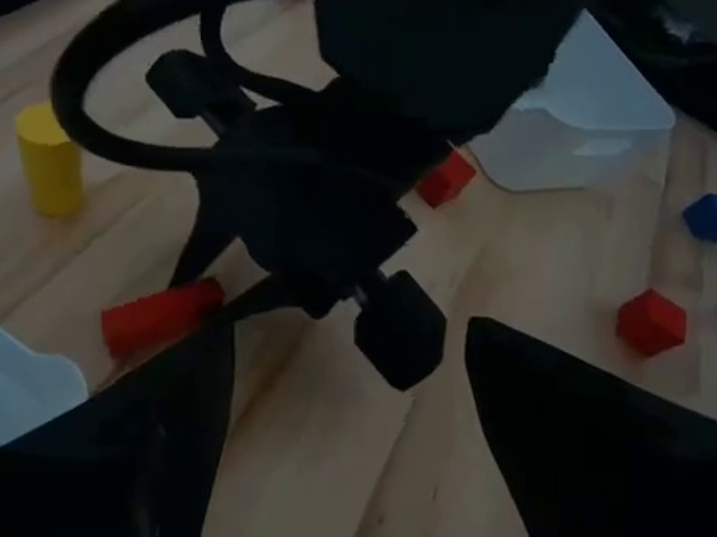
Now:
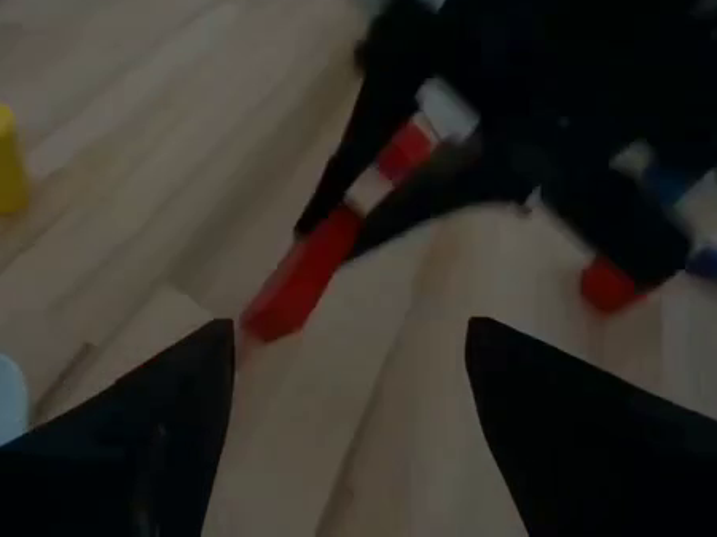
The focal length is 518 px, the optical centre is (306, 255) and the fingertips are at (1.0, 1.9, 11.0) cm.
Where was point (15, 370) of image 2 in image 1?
[80, 374]
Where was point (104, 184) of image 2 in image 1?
[154, 192]
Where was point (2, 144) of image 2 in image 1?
[63, 149]
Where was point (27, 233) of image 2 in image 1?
[83, 235]
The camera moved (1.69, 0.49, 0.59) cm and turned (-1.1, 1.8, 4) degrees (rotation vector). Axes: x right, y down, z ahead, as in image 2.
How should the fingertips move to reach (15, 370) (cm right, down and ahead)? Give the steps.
Match in image 1: (80, 374)
Lens distortion: small
Without the rotation = (80, 374) rotated by (1.1, -1.8, -4) degrees = (70, 381)
Shift in x = 70 − 15 = 55 px
Pixels from centre = 70 − 306 = -236 px
Depth = (focal length × move right − pixels from centre × move ahead) ÷ shift = (518 × 1.69 − (-236) × 0.59) ÷ 55 = (875.42 − (-139.24)) ÷ 55 = 1014.66 ÷ 55 = 18.4 cm
Right of the camera = (x − centre x) × depth ÷ focal length = (15 − 306) × 18.4 ÷ 518 = -10.3 cm
Down from the camera = (y − centre y) × depth ÷ focal length = (370 − 255) × 18.4 ÷ 518 = 4.1 cm
From the fingertips = (right, down, depth) − fingertips = (-10.3, 4.1, 18.4) − (1.0, 1.9, 11.0) = (-11.3, 2.2, 7.4) cm
Between the fingers? no
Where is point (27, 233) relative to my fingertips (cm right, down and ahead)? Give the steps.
Match in image 1: (83, 235)
Lens distortion: small
Without the rotation = (83, 235) rotated by (1.1, -1.8, -4) degrees = (62, 241)
Shift in x = 62 − 27 = 35 px
Pixels from centre = 62 − 306 = -244 px
Depth = (focal length × move right − pixels from centre × move ahead) ÷ shift = (518 × 1.69 − (-244) × 0.59) ÷ 35 = (875.42 − (-143.96)) ÷ 35 = 1019.38 ÷ 35 = 29.1 cm
Right of the camera = (x − centre x) × depth ÷ focal length = (27 − 306) × 29.1 ÷ 518 = -15.7 cm
Down from the camera = (y − centre y) × depth ÷ focal length = (233 − 255) × 29.1 ÷ 518 = -1.2 cm
From the fingertips = (right, down, depth) − fingertips = (-15.7, -1.2, 29.1) − (1.0, 1.9, 11.0) = (-16.7, -3.1, 18.1) cm
Between the fingers? no
